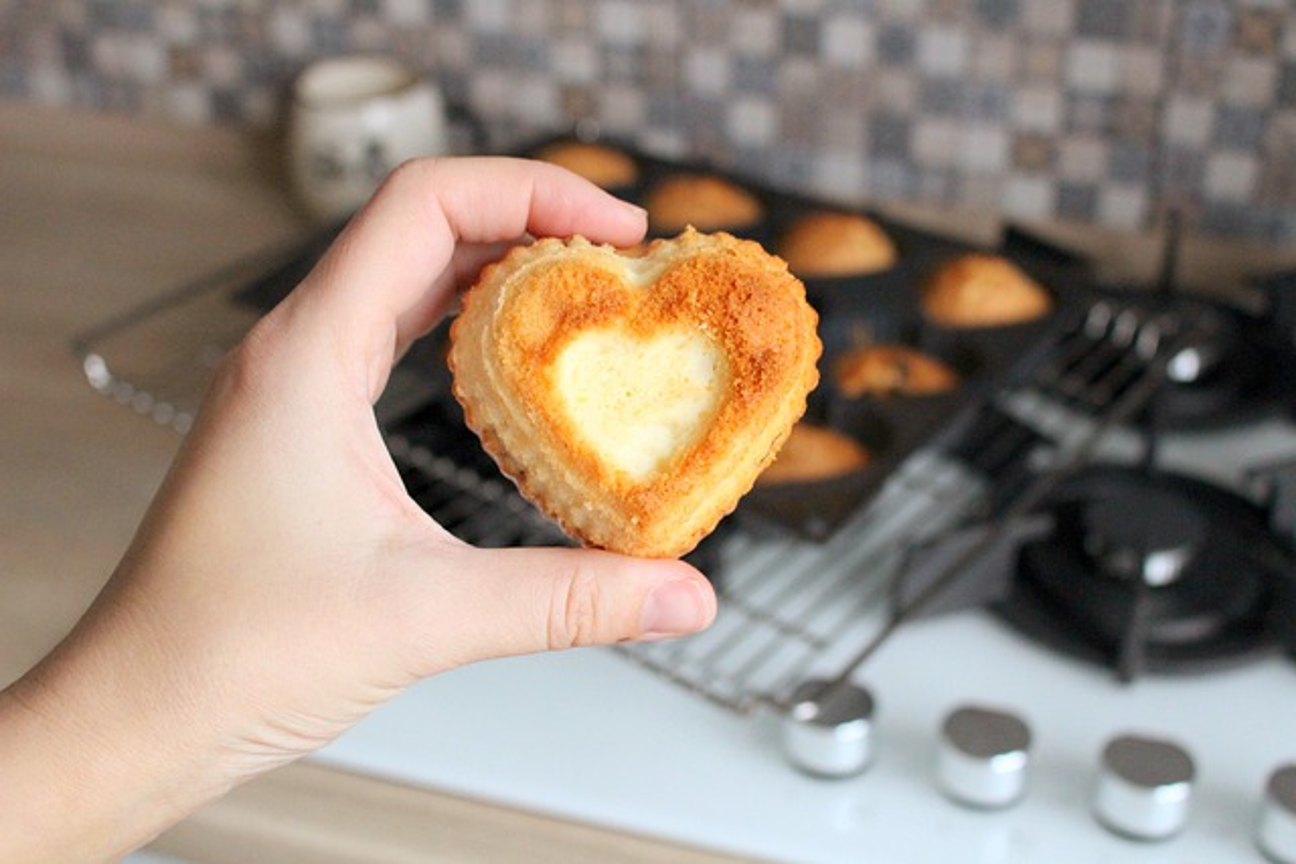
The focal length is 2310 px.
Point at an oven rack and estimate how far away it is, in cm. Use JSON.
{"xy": [748, 563], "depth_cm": 81.9}
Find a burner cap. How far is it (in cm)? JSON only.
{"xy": [1149, 575], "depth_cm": 76.1}
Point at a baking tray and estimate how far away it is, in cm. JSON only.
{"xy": [841, 330], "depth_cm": 84.6}
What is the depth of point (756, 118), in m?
0.994
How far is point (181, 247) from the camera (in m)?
1.036
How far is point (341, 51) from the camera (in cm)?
105.5
